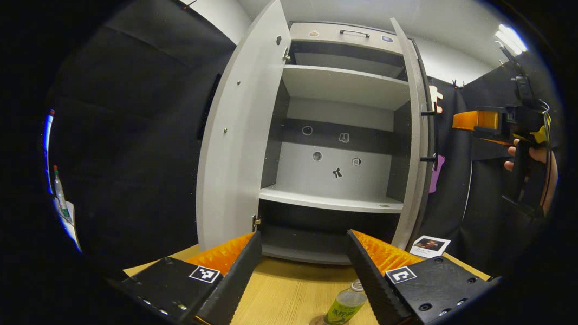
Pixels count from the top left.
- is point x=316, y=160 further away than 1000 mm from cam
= nope
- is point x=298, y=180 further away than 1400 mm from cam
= nope
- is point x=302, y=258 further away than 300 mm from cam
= yep
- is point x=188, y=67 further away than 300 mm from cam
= yep
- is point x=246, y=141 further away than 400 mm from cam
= nope
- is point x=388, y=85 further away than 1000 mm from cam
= nope
